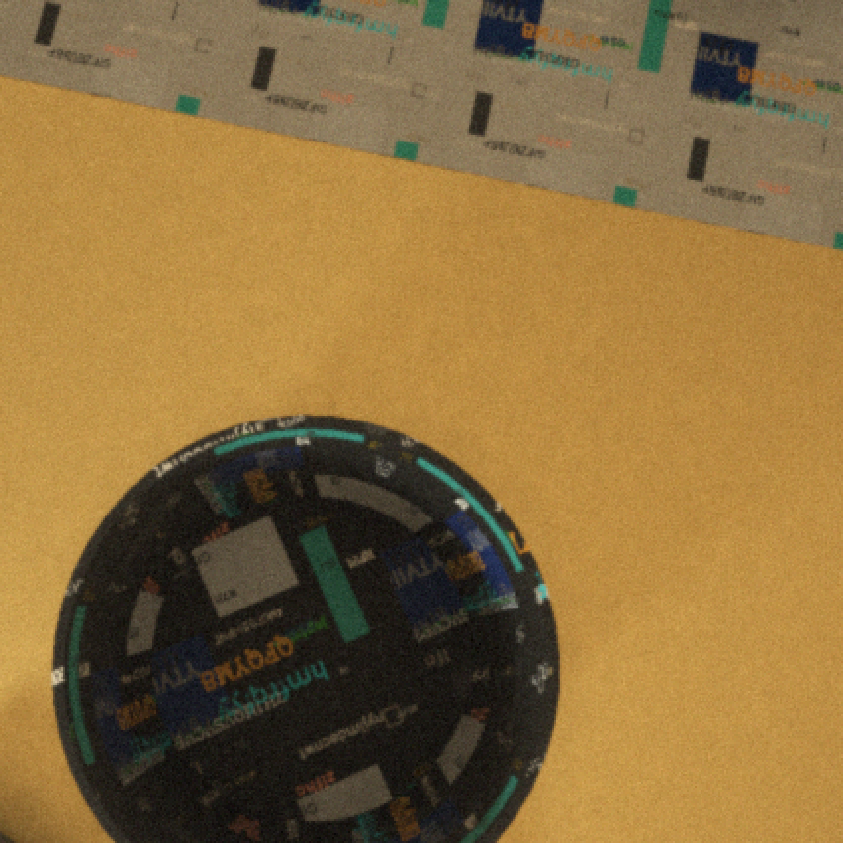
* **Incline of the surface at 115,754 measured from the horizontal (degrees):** 85
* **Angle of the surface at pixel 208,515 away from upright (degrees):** 11
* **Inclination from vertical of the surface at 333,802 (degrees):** 90
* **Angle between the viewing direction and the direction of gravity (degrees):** 12
